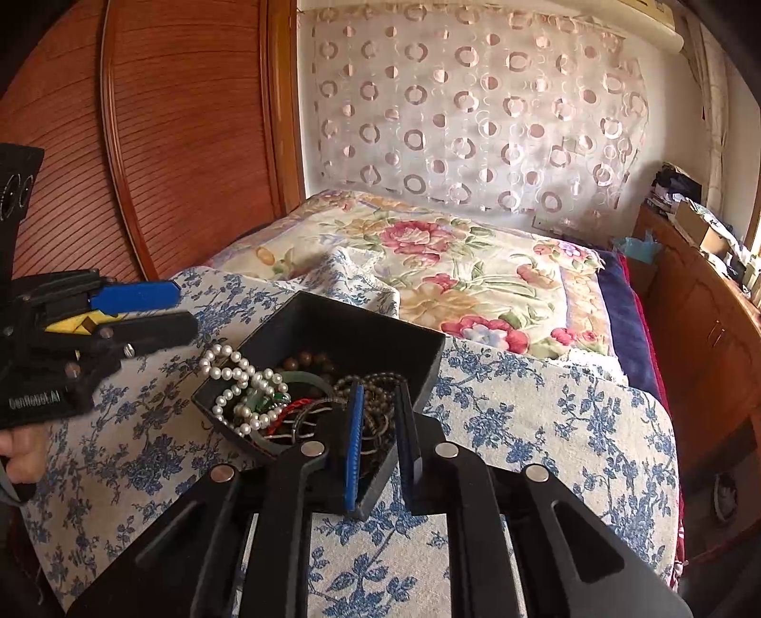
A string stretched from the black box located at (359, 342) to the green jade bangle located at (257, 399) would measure 0.091 metres.
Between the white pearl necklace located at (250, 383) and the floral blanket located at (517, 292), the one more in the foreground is the white pearl necklace.
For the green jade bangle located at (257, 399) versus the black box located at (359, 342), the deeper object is the black box.
